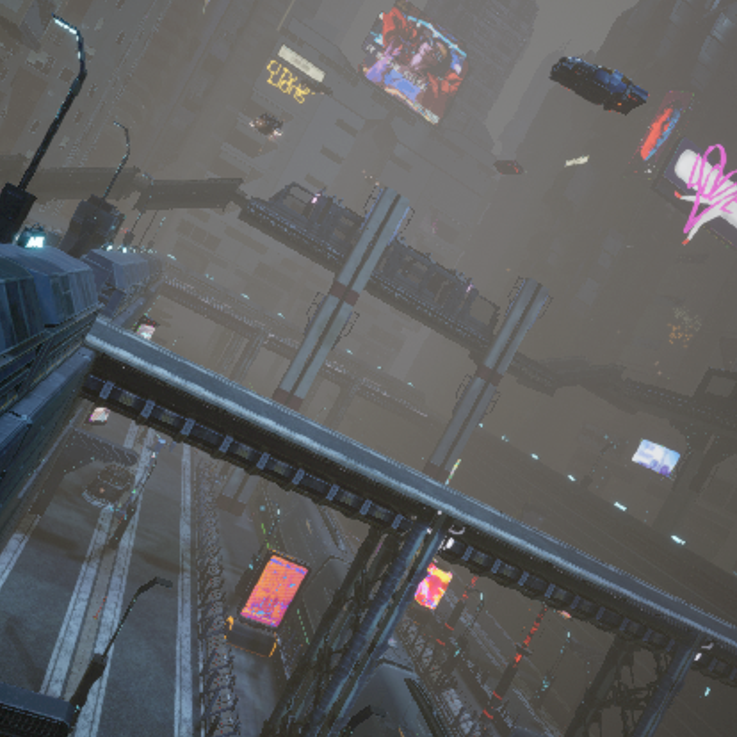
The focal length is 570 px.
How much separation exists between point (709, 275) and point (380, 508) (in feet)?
216

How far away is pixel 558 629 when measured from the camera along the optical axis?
47.8m

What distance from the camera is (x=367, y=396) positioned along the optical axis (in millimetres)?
73620

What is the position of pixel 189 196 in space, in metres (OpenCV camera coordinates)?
(-12.94, -12.39, 39.15)

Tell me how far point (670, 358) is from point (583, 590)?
179 ft

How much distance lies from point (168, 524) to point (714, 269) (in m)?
66.9

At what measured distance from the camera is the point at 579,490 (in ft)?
176

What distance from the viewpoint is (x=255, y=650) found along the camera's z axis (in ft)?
93.6

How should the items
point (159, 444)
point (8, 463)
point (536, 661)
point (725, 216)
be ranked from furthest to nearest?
point (725, 216) > point (536, 661) > point (159, 444) > point (8, 463)

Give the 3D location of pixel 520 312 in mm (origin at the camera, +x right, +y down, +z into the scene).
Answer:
(12134, -4739, 47204)

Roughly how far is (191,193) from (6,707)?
3364 cm

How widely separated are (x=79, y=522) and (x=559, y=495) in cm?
4103

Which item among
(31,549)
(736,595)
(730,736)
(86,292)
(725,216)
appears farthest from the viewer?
(725,216)

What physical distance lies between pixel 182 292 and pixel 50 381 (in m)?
55.0

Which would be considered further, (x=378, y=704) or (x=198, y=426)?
(x=378, y=704)

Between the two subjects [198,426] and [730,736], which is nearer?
[198,426]

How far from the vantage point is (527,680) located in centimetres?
4453

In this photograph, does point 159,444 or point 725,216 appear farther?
point 725,216

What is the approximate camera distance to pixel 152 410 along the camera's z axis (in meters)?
17.2

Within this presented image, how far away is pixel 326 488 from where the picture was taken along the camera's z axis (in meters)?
19.5

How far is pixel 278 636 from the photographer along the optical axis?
2981 cm

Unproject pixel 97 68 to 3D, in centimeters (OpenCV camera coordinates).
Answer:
(-2736, -3017, 5319)

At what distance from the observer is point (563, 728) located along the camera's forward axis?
38.6 meters
